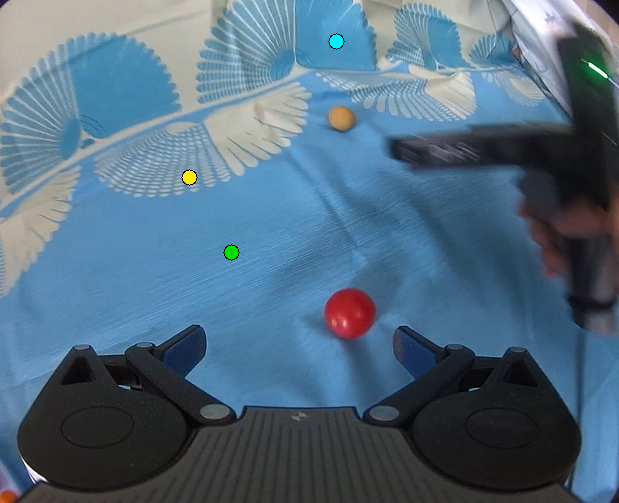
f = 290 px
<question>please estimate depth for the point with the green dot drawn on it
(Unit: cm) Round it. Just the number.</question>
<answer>20</answer>
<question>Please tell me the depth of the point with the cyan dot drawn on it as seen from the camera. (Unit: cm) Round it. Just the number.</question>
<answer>31</answer>
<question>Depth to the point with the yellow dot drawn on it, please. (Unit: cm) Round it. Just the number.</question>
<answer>24</answer>
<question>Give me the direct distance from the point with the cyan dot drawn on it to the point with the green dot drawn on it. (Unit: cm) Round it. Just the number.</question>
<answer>33</answer>
